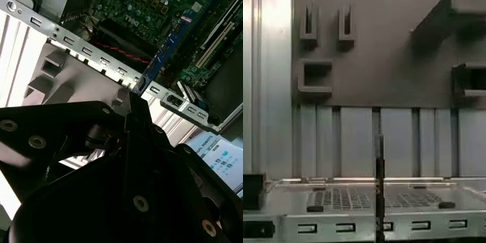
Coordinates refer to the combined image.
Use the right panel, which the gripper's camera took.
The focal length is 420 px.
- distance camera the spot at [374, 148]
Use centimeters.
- Approximately 41.6 cm
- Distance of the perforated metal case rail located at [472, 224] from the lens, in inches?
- Approximately 9.8 in
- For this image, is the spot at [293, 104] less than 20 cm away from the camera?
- Nope
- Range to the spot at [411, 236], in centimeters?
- Approximately 24.6 cm
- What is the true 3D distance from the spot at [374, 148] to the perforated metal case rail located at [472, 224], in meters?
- Approximately 0.178 m
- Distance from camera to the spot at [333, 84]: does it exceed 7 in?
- Yep
